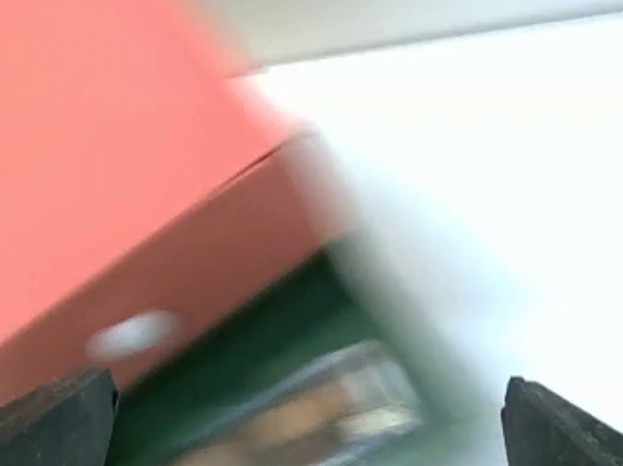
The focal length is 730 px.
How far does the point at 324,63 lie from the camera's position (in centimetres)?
57.6

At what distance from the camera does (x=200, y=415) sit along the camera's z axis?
0.338m

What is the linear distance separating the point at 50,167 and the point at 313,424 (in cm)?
15.5

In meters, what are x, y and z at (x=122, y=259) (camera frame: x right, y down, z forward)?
(-0.068, 0.010, 0.264)

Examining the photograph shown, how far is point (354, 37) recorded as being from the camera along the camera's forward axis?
22.20 inches

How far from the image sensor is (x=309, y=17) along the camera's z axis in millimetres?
549

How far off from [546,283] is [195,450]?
9.59 inches

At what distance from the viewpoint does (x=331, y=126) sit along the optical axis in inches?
21.47

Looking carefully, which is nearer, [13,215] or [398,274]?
[13,215]

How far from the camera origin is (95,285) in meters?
0.265

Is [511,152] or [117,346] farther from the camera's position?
[511,152]

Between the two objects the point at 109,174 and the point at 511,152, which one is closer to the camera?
the point at 109,174

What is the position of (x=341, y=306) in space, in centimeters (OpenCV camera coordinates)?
(1.4, 3.5, 34.5)

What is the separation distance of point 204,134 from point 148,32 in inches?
2.51

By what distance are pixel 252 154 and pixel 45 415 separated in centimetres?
16.6

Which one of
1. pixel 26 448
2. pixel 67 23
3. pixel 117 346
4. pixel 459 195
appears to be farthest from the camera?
pixel 459 195

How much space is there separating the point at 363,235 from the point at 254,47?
0.181m

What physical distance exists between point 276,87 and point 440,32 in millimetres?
130

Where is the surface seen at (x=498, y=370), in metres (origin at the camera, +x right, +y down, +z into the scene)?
(0.113, 0.083, 0.429)

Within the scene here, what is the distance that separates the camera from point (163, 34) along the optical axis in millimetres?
312

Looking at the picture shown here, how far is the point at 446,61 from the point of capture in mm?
550

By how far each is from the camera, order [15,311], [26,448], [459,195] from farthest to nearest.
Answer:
1. [459,195]
2. [15,311]
3. [26,448]

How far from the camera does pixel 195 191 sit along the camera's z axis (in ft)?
0.879
